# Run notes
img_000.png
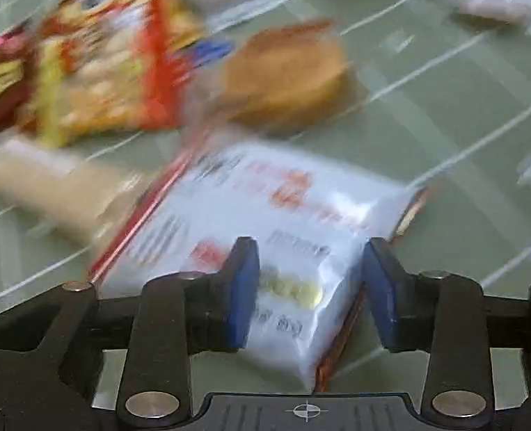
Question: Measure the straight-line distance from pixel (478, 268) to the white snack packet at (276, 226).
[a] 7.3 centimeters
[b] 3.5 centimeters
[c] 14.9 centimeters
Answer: [a]

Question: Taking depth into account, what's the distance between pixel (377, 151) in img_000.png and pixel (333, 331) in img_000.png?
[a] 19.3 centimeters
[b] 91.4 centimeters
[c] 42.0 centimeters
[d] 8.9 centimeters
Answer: [d]

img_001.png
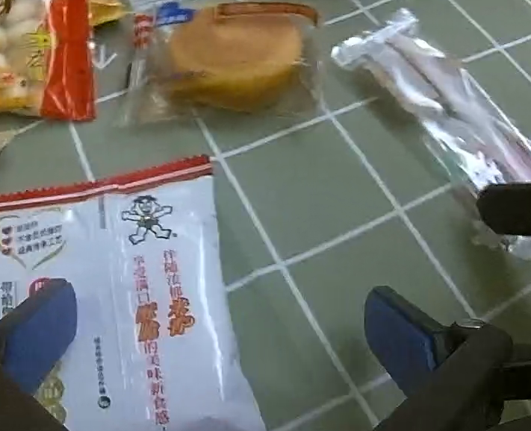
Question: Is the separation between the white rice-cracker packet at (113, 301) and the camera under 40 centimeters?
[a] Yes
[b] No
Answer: [a]

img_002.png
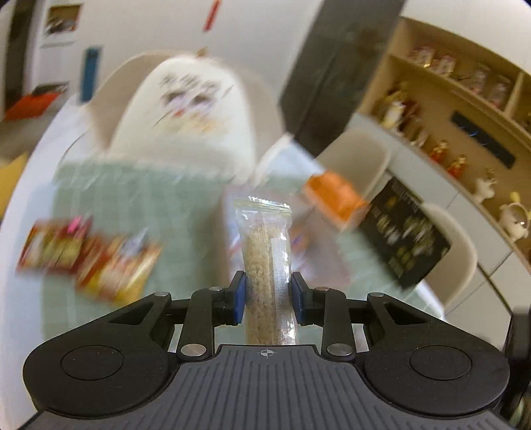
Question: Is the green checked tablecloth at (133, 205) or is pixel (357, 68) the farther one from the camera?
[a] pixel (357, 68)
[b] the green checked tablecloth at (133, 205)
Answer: [a]

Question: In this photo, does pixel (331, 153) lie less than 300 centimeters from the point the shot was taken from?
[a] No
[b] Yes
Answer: [b]

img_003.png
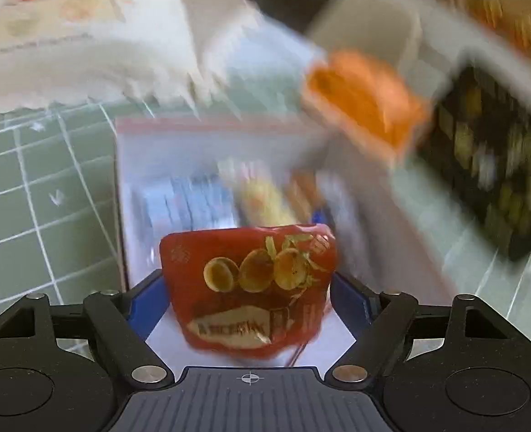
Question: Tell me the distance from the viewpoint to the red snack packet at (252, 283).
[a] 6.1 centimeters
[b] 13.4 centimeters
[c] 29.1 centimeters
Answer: [b]

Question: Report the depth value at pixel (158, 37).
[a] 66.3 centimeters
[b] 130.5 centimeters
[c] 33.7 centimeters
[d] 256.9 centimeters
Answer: [c]

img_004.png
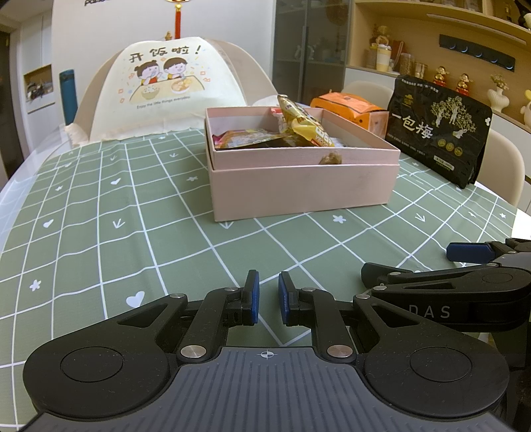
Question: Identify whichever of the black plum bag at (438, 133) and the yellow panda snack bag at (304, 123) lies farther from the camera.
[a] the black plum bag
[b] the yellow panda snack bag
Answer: [a]

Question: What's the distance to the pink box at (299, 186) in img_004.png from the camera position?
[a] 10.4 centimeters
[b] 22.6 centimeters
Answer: [b]

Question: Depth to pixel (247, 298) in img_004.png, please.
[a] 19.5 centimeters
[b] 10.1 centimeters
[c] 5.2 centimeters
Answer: [b]

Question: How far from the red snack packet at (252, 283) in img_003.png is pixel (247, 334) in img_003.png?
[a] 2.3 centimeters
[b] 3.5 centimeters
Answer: [a]

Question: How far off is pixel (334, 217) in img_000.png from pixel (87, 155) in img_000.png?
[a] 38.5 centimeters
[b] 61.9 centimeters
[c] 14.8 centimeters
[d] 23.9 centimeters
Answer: [c]

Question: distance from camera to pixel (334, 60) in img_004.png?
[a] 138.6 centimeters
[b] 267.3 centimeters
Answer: [a]

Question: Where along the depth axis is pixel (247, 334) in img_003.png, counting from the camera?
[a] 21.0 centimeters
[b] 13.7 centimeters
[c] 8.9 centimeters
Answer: [b]

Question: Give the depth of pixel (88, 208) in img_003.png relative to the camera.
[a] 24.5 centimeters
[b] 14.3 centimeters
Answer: [a]

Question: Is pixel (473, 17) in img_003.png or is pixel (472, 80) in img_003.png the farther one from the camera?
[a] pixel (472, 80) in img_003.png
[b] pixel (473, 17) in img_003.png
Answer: [b]

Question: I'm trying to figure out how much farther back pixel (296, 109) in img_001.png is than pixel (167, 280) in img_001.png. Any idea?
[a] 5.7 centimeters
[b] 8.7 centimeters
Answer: [a]

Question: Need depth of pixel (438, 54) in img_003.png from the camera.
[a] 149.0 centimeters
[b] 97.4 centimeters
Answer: [b]

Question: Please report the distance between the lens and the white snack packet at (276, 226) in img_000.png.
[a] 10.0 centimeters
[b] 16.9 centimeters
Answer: [b]

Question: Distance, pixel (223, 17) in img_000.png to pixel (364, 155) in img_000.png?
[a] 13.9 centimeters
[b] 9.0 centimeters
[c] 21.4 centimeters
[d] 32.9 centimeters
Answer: [a]

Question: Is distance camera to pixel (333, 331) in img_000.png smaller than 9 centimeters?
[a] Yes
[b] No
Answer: [b]

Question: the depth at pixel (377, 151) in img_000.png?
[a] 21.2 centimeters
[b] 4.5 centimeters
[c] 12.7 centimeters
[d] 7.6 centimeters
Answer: [a]

